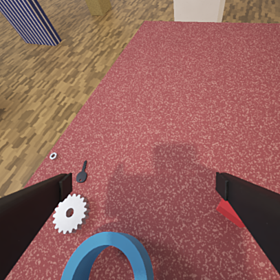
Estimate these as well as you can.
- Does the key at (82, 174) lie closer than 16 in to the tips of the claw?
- Yes.
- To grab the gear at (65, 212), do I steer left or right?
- From what I can see, left.
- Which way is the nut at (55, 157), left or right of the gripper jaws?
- My answer: left.
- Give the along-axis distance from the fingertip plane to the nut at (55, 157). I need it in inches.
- It's 8.7 in.
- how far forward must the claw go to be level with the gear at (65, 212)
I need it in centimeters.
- Roughly 14.5 cm ahead of the tips.
